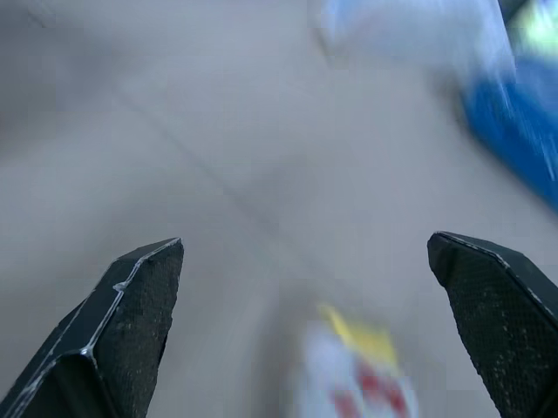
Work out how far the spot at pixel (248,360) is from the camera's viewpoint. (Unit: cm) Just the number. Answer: 15.3
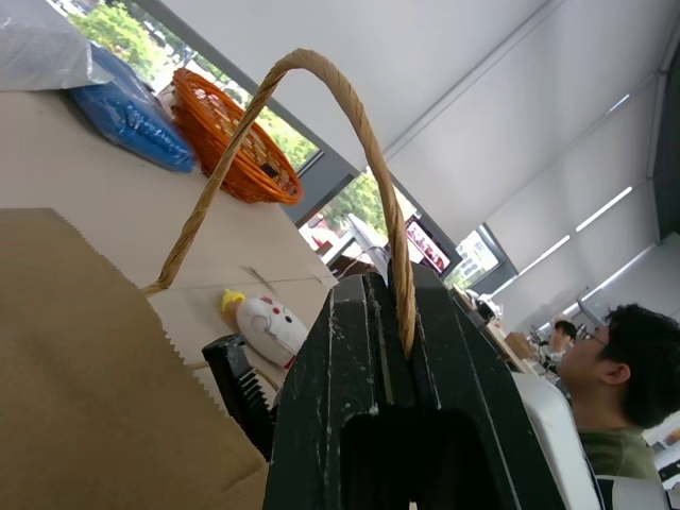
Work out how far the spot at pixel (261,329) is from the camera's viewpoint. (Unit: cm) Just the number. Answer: 39.3
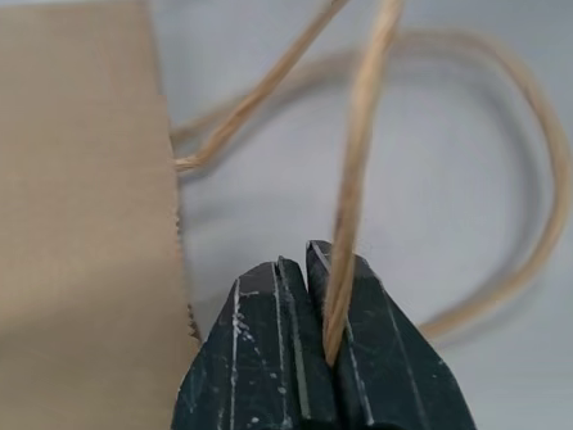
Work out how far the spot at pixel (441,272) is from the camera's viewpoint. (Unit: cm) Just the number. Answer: 11.8
